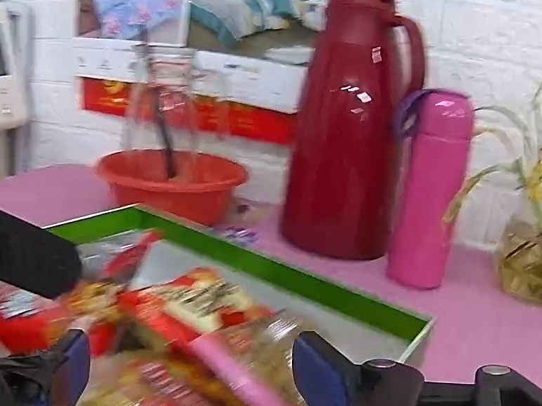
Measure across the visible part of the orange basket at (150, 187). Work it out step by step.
Physical size ≈ 17.4 cm
Opposite edges: (97, 162), (232, 195)
Size in pixels = sqrt((232 - 97)^2 + (195 - 162)^2) = 139 px
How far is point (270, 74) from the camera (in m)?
0.659
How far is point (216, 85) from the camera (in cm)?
64.8
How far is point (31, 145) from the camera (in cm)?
92.2
